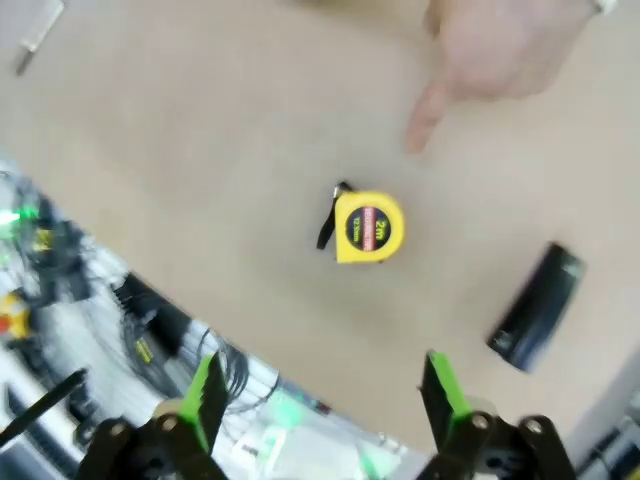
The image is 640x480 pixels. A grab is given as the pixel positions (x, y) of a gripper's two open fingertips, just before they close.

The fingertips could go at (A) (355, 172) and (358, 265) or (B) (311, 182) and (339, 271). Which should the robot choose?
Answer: A

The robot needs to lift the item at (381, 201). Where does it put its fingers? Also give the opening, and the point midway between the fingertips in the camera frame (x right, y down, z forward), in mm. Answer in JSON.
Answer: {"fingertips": [[319, 197], [412, 239]], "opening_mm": 90, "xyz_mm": [41, -26, 317]}

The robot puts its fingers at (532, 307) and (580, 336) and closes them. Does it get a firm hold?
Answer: No

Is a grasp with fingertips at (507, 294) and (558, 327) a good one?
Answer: Yes

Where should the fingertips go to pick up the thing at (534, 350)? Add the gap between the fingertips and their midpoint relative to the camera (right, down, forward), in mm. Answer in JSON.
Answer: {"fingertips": [[507, 288], [560, 330]], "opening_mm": 78, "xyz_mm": [199, 58, 291]}

